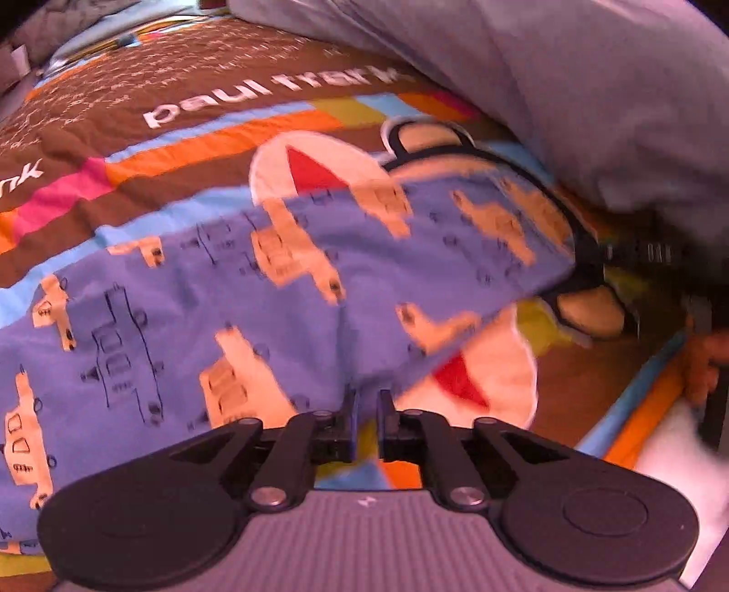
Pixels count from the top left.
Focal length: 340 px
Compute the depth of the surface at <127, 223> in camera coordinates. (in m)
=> roughly 0.224 m
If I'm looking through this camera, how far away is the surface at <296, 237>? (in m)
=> roughly 0.231 m
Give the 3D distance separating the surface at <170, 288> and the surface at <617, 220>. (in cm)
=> roughly 45.8 cm
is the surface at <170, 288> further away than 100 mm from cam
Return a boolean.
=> true
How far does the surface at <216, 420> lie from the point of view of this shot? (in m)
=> roughly 0.154 m
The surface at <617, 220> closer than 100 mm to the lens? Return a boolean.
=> false
